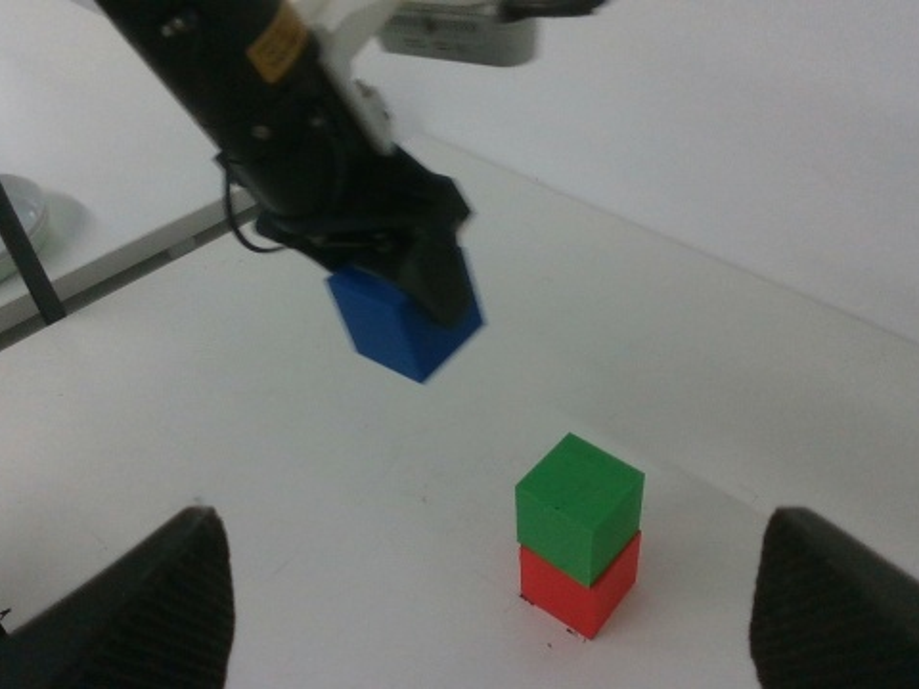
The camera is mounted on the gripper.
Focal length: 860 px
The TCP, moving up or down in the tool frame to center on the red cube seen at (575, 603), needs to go 9.2 inches down.
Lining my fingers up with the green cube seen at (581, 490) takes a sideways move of 2.6 inches right.
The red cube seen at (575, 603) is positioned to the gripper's right.
